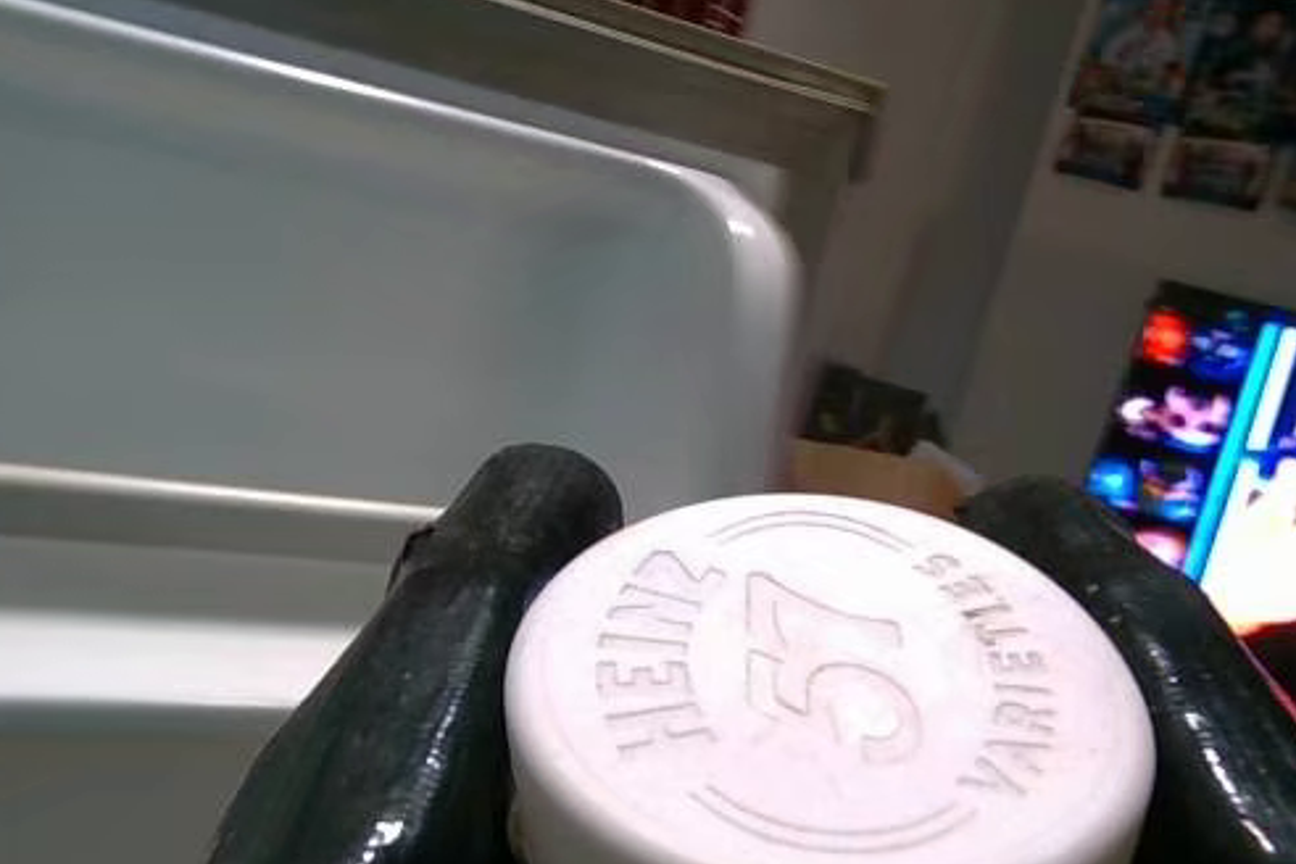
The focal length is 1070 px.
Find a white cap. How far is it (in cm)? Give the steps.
Pixel: (833, 757)
Endpoints: (517, 800), (1144, 800)
Apparent span = 1144 - 517 = 627 px
Actual span ≈ 3.4 cm
Distance from the camera = focal length · actual span / apparent span = 1070 · 3.4 / 627 = 5.8 cm
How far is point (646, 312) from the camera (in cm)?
28.2
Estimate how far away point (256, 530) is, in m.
0.198
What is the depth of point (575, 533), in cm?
8.2
